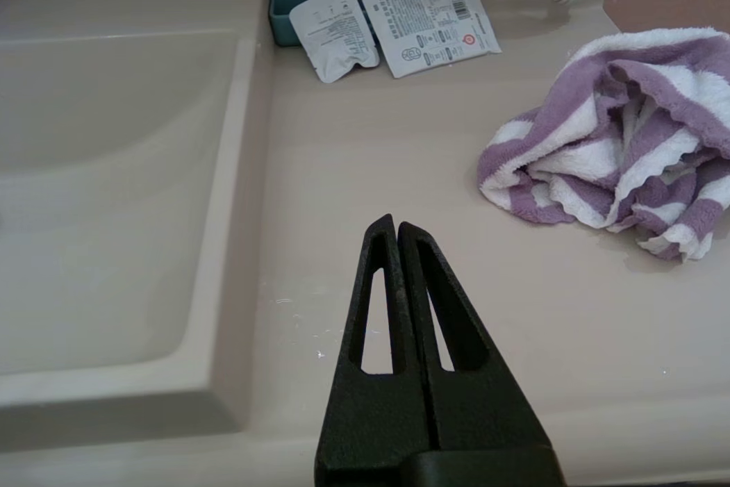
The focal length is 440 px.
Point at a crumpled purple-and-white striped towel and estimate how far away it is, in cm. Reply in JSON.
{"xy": [644, 139], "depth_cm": 27.8}
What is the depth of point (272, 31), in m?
0.42
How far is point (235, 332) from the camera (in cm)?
23.0
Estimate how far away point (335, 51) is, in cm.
40.3
